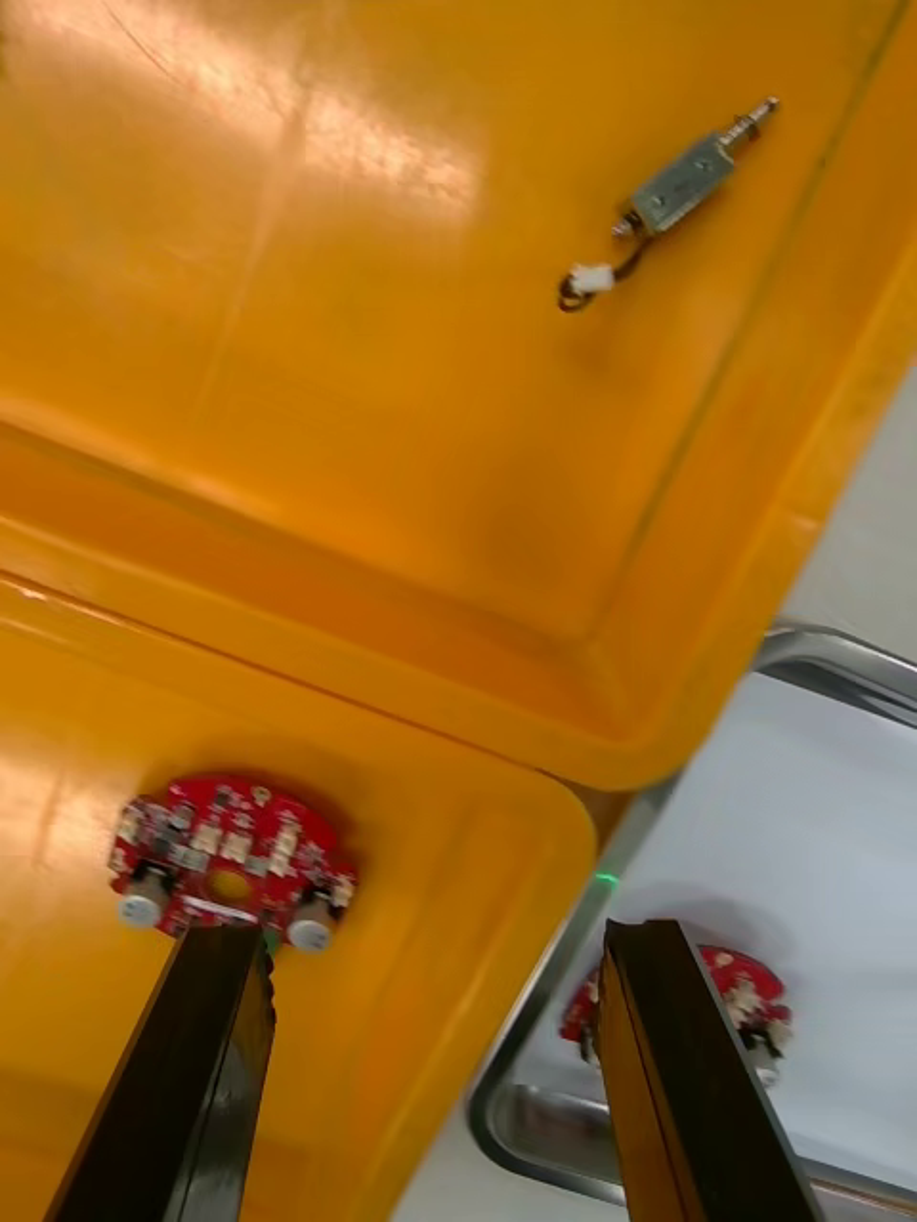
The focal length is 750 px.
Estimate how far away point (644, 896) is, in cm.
30.3
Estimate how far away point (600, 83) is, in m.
0.221
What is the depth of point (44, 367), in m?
0.239
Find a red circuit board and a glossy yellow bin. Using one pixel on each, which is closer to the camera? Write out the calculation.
Red circuit board: at (224, 846), depth ~ 27.4 cm
Glossy yellow bin: at (314, 346), depth ~ 24.0 cm
Depths: 24.0 < 27.4
Closer: glossy yellow bin
